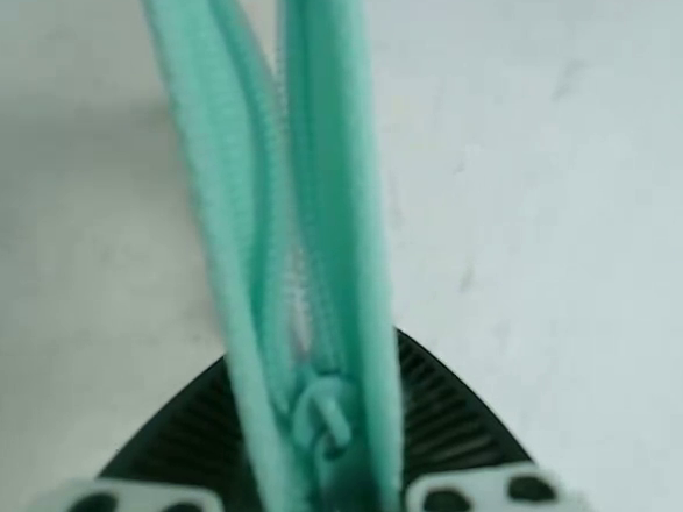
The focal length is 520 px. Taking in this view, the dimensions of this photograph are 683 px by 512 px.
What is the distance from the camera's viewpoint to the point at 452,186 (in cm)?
24.6

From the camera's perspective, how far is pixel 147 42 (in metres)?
0.231

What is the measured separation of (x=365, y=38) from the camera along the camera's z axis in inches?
9.16

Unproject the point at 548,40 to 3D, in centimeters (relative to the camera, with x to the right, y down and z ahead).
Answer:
(9.8, -10.2, 24.6)

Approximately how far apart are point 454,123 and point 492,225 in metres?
0.051

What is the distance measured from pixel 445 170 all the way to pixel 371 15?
0.251ft

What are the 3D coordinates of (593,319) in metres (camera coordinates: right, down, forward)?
(0.126, 0.032, 0.256)

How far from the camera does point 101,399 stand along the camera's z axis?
237 millimetres

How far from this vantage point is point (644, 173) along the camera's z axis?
0.254 meters

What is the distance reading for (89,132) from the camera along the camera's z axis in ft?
0.759

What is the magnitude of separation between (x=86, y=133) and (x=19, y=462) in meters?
0.147

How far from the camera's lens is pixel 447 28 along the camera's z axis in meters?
0.242

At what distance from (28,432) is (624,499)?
0.945 feet

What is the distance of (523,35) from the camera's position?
0.802 feet

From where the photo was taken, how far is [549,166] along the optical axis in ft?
0.817

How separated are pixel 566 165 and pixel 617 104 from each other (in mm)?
39

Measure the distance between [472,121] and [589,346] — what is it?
0.411ft

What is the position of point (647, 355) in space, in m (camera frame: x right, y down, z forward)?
(0.155, 0.050, 0.260)
